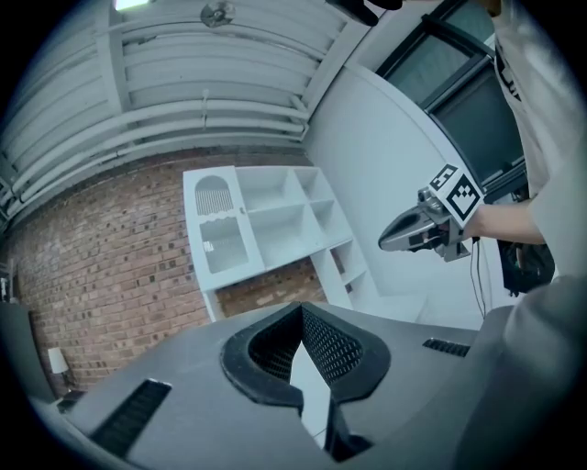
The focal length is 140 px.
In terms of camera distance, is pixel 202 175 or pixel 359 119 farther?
pixel 359 119

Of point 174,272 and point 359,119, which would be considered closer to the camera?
point 174,272

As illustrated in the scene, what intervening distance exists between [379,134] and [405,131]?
0.698 ft

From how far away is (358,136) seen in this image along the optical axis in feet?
3.31

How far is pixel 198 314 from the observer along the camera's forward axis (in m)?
0.68

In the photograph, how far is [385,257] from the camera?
1037mm

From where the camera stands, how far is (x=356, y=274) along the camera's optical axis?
0.91 meters

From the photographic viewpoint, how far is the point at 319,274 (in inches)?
39.23

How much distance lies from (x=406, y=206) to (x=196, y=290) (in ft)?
5.00

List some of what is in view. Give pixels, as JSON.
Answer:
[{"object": "brick wall", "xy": [110, 276]}]

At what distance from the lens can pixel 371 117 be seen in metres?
0.85

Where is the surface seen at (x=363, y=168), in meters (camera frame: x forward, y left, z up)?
(1.057, -0.566, 0.565)

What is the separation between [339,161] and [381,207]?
61.3cm

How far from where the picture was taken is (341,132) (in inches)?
44.42

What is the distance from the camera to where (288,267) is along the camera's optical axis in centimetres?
102.9

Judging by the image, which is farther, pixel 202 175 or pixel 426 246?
pixel 202 175

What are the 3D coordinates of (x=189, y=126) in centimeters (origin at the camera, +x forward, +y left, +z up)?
(77.3, 85.9, 86.6)

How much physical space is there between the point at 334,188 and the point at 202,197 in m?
1.19
